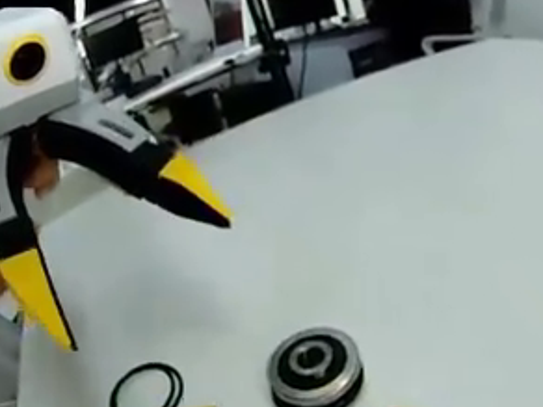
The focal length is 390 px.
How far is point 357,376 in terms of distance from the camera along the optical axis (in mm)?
150

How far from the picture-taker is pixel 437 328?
17.6cm

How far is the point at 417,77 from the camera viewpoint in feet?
2.15

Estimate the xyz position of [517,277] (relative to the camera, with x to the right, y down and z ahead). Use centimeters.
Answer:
(13.6, 4.1, 18.5)

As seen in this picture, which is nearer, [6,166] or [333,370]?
[333,370]

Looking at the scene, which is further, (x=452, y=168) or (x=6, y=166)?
(x=452, y=168)

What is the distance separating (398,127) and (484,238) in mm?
249

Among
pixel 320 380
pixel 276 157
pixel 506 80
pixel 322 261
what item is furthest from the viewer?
pixel 506 80

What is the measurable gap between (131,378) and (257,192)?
225 mm

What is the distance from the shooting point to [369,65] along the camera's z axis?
78.13 inches

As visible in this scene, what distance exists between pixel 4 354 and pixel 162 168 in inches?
8.94

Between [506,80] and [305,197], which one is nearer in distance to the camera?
[305,197]

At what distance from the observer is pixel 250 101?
8.176ft

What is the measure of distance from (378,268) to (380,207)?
0.247 ft

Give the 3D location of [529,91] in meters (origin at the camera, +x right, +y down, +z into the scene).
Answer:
(0.355, -0.161, 0.448)

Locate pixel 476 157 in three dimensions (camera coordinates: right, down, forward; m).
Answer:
(0.187, -0.044, 0.324)

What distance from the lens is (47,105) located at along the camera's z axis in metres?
0.20

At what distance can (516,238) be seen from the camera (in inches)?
8.39

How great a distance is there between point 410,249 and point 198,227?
195mm

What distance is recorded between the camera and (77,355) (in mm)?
236

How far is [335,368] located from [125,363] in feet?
0.45

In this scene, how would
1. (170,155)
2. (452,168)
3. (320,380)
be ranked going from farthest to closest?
1. (452,168)
2. (170,155)
3. (320,380)

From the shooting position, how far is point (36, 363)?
0.24 m
